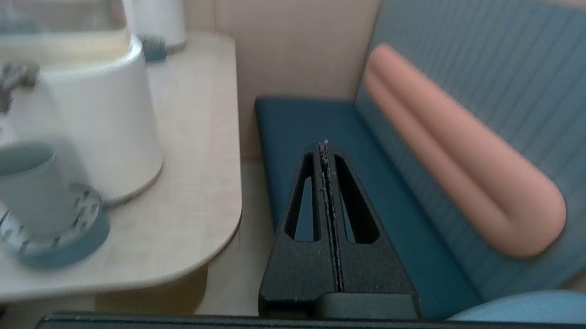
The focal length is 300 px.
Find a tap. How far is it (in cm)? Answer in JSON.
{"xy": [19, 76], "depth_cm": 33.4}
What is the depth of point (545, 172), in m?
0.628
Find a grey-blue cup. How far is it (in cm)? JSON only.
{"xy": [35, 195], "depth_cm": 34.6}
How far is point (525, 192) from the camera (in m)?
0.632
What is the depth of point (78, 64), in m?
0.371
